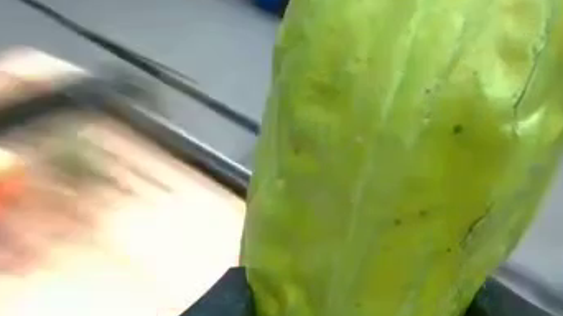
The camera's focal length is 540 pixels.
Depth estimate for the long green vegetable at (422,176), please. around 7.6 cm
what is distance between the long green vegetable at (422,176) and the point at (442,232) around 1.0 cm
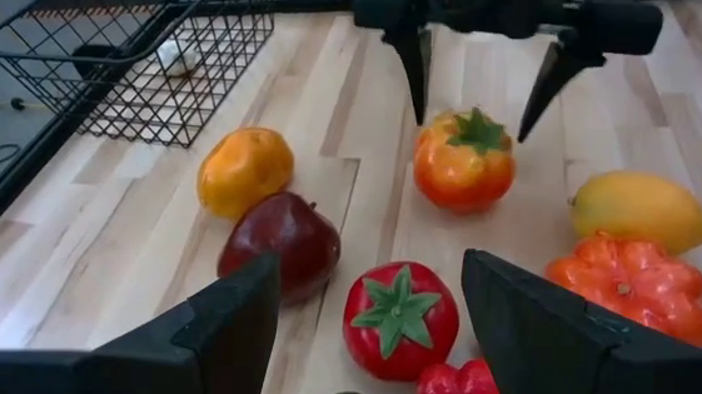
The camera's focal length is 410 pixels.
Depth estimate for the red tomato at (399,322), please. around 22.0 cm
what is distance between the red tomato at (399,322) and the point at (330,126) around 24.8 cm
